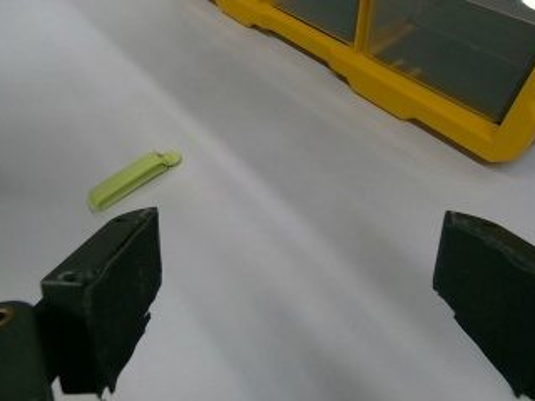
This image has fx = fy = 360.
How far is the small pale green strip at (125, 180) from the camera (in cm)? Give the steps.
True size ≈ 6.4 cm
Edges: (91, 203), (171, 152)
Apparent size = sqrt((171 - 91)^2 + (203 - 152)^2) = 95 px
Distance = focal length * true size / apparent size = 360 * 6.4 / 95 = 24.3 cm
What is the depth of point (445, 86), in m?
0.240
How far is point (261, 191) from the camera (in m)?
0.240
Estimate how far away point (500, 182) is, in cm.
22.7
